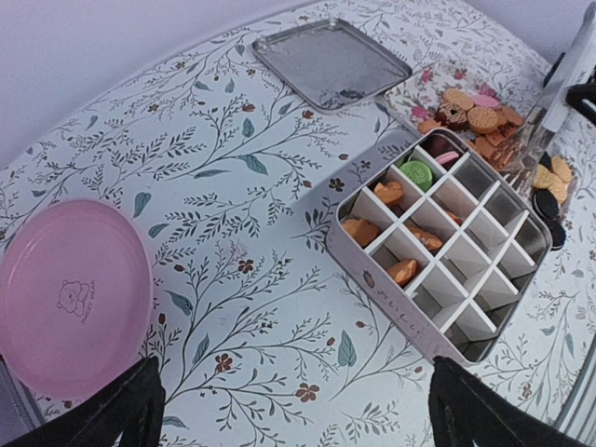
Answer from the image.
Operator: From the camera's viewpoint, is pixel column 434, row 199 closer in than pixel column 392, row 427? Write 1 for yes and 0 for no.
Robot: 0
Operator: How far is pixel column 408, row 188 from where the picture was taken? Answer in a sentence.
Robot: The range from the camera to pixel column 408, row 188 is 282 millimetres.
Operator: What's the range from the camera to pixel column 250, row 80? Answer in a sentence.
Robot: Pixel column 250, row 80 is at a depth of 400 millimetres.
Operator: I want to know how far pixel column 462, row 248 is from the camera. Answer in a sentence.
Robot: The depth at pixel column 462, row 248 is 265 millimetres.
Operator: What distance is pixel column 343, row 411 from the camera at? Answer in a sentence.
Robot: Seen from the camera, pixel column 343, row 411 lies at a depth of 236 millimetres.
